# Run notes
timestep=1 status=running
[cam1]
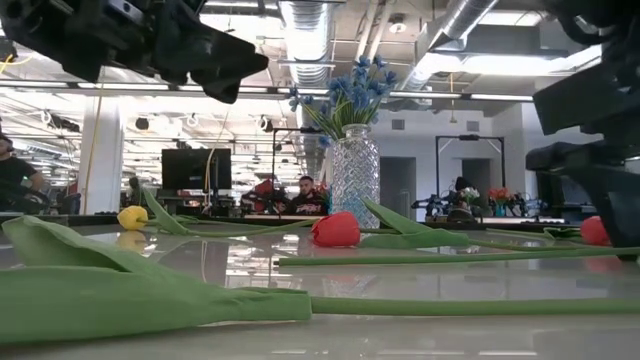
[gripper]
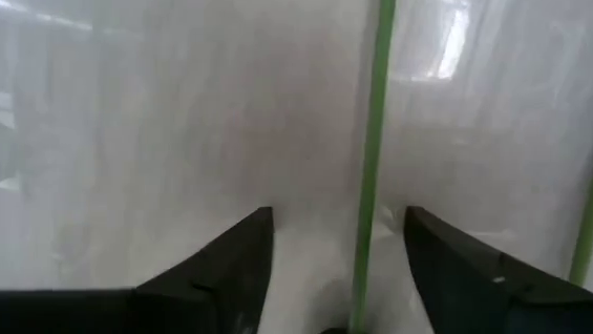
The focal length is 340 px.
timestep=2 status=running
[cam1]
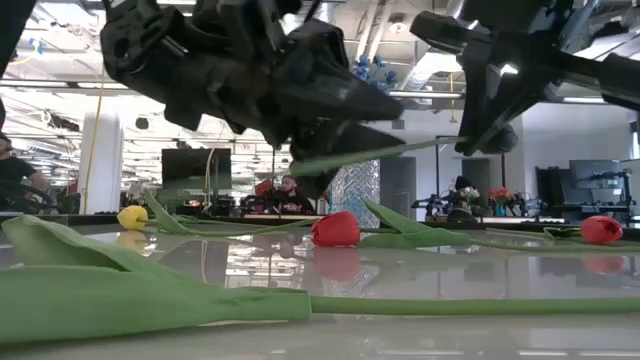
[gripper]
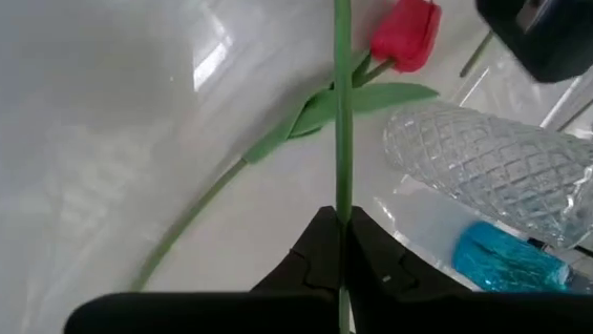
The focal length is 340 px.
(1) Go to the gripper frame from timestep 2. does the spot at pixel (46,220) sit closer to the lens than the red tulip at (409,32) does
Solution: yes
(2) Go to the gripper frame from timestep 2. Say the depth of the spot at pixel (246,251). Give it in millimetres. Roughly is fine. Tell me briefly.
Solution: The depth of the spot at pixel (246,251) is 210 millimeters.
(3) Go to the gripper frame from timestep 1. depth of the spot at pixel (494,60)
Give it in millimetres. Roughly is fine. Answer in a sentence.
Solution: From the look of it, the spot at pixel (494,60) is 85 millimeters from the camera.
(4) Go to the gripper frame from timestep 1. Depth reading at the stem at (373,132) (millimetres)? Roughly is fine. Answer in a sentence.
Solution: The distance between the lens and the stem at (373,132) is 94 millimeters.
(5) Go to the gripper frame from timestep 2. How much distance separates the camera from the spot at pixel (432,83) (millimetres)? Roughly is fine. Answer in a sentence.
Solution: In camera coordinates, the spot at pixel (432,83) has a depth of 240 millimeters.
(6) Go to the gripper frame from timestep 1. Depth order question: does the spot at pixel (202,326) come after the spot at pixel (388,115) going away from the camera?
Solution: no
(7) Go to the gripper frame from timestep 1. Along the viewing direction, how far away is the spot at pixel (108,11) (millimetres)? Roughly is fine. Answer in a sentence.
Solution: The spot at pixel (108,11) lies at roughly 91 millimeters from the camera.
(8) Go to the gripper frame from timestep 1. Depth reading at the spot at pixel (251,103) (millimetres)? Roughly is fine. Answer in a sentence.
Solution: From the lens, the spot at pixel (251,103) is about 95 millimeters away.
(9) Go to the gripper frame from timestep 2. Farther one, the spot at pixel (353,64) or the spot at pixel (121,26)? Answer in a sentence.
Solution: From the camera's viewpoint, the farther of the spot at pixel (353,64) and the spot at pixel (121,26) is the spot at pixel (353,64).
